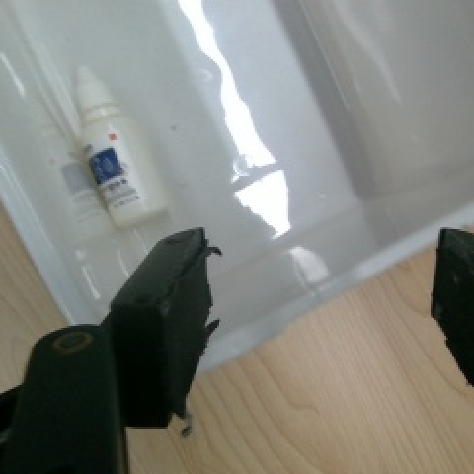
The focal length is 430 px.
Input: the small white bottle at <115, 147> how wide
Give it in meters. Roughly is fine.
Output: about 0.03 meters
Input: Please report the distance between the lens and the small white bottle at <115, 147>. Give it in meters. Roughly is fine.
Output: about 0.24 meters
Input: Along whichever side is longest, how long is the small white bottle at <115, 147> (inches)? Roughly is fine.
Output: about 4 inches
